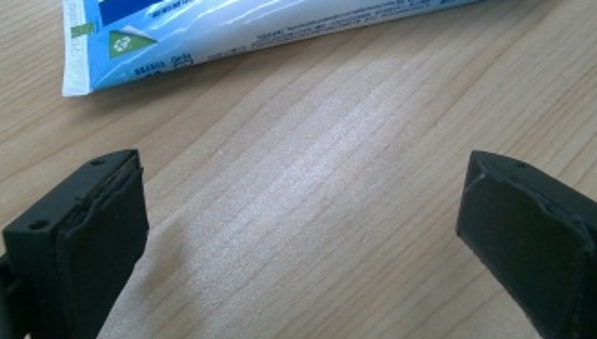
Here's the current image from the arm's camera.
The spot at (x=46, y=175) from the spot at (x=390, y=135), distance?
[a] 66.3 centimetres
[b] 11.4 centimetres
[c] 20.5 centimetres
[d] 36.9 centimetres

b

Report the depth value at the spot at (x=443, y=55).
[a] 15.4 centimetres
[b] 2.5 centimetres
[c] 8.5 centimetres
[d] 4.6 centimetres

a

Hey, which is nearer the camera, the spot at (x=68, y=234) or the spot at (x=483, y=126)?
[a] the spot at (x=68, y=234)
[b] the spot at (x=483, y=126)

a

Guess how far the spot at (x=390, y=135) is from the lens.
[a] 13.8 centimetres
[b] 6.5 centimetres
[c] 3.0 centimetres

a

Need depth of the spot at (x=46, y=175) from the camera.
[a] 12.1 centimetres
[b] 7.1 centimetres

a

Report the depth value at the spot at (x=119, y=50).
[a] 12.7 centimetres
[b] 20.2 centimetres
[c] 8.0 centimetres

a

